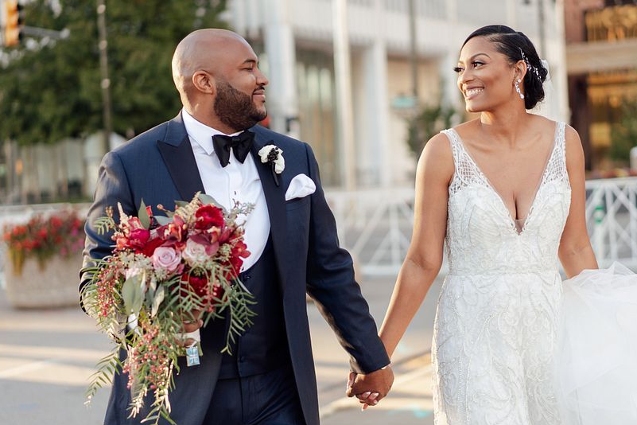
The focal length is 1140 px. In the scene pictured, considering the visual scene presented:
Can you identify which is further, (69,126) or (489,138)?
(69,126)

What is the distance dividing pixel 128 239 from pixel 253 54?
2.53ft

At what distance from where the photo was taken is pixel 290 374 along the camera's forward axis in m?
3.62

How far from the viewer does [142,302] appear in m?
3.21

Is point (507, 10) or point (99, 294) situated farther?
point (507, 10)

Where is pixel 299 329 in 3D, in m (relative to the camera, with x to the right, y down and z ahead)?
(-0.06, 0.37, 3.61)

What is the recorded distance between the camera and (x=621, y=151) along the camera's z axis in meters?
60.3

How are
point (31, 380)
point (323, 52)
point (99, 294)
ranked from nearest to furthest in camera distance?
1. point (99, 294)
2. point (31, 380)
3. point (323, 52)

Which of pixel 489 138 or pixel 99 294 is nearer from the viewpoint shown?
pixel 99 294

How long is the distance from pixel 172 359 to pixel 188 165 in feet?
2.19

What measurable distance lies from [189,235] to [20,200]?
2153 inches

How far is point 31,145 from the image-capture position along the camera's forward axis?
46312mm

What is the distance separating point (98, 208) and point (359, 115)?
52376 millimetres

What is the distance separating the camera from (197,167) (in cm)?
365

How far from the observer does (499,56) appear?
4.25 m

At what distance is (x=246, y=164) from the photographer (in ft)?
12.2

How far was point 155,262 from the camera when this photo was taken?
3.19 metres

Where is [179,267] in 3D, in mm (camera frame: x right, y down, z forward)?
(-388, 152, 3210)

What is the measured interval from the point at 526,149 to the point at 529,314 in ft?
2.06

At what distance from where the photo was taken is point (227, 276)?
329cm

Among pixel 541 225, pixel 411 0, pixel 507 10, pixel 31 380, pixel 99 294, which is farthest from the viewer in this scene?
pixel 507 10

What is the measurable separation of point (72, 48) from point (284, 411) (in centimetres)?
4012

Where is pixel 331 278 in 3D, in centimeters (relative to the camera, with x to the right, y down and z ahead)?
(4, 22, 382)
